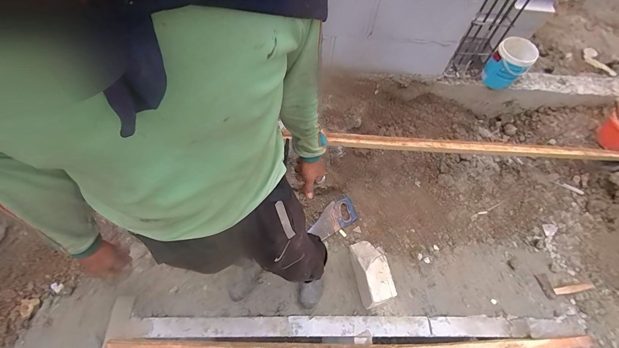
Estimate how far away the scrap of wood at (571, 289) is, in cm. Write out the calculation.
Endpoints: (554, 291), (594, 286)
Physical size ~ 18.3 cm
Apparent size = sqrt((594 - 554)**2 + (291 - 286)**2) = 40 px
Focal length ~ 280 px
Distance from the camera = focal length * physical size / apparent size = 280 * 18.3 / 40 = 128.1 cm
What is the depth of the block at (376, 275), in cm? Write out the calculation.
Endpoints: (362, 241), (381, 304)
Physical size ~ 27.3 cm
Apparent size = sqrt((381 - 362)**2 + (304 - 241)**2) = 66 px
Distance from the camera = focal length * physical size / apparent size = 280 * 27.3 / 66 = 115.8 cm
